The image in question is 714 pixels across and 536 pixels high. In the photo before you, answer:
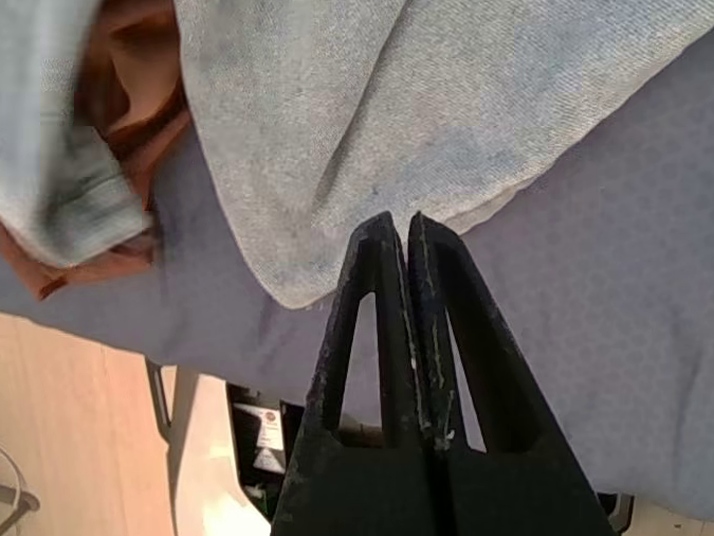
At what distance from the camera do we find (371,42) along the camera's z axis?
244 mm

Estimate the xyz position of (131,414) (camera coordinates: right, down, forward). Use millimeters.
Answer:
(-430, 277, 1304)

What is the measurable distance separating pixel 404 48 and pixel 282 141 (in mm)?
61

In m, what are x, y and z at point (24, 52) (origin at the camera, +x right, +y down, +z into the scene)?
(-0.137, -0.089, 0.274)

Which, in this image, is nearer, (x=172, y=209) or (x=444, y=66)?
(x=444, y=66)

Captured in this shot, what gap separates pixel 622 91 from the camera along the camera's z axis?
0.22m

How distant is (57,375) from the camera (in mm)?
1340

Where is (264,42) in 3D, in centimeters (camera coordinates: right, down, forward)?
(-3.5, -8.6, 25.7)

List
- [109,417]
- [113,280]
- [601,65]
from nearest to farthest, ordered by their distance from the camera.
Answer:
[601,65] → [113,280] → [109,417]

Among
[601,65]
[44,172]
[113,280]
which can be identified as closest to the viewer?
[601,65]

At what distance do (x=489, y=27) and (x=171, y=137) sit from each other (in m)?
0.14

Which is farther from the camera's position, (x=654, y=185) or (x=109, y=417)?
(x=109, y=417)

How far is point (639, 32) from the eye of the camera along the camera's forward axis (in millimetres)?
217

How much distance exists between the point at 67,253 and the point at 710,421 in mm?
286

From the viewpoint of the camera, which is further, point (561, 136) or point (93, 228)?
point (93, 228)

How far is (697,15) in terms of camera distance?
8.23 inches

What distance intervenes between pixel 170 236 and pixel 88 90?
0.285ft

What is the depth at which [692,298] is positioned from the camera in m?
0.27

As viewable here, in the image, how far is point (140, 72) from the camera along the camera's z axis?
0.906ft

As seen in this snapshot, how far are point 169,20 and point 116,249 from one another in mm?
116

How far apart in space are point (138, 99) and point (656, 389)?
248 millimetres

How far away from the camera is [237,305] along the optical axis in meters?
0.35

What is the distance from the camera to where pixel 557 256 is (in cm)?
27.1
